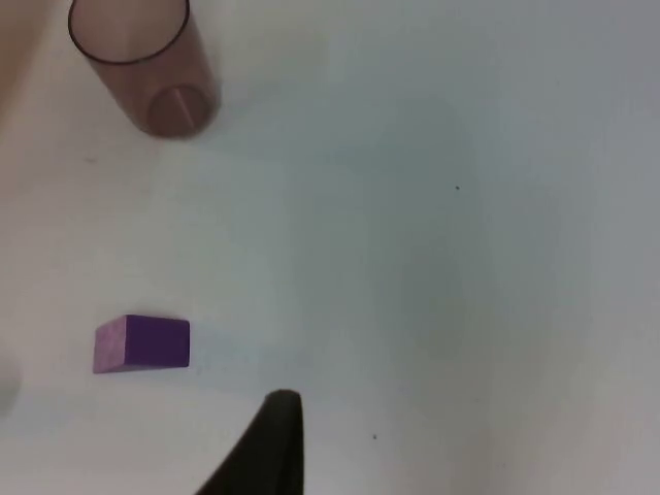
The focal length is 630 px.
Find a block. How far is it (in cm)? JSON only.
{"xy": [131, 342], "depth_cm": 36.6}
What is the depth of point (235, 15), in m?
0.477
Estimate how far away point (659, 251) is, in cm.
40.2
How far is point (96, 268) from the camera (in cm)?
41.4
